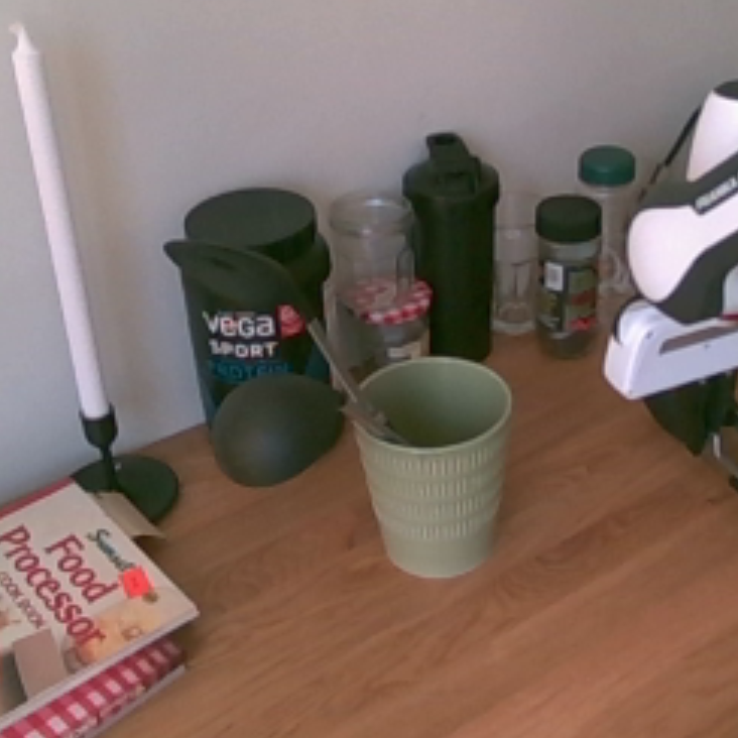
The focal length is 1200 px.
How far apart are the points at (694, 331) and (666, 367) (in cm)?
3.6
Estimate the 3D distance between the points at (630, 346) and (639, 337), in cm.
1.2
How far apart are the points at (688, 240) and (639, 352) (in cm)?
18.9
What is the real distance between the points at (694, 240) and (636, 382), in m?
0.219
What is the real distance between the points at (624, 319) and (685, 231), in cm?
17.5
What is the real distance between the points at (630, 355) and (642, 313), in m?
0.035
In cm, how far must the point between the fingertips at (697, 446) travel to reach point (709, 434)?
2.4
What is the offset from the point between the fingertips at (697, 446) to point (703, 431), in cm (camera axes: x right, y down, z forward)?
0.0, -1.6, -2.7
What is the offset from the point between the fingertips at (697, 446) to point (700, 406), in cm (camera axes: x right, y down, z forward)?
-0.6, -3.9, -4.6
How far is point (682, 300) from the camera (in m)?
0.797
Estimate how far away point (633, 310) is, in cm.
94.1
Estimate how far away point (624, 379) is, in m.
0.960
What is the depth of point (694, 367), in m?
0.985
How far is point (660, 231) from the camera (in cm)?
79.7
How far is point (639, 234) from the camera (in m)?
0.818
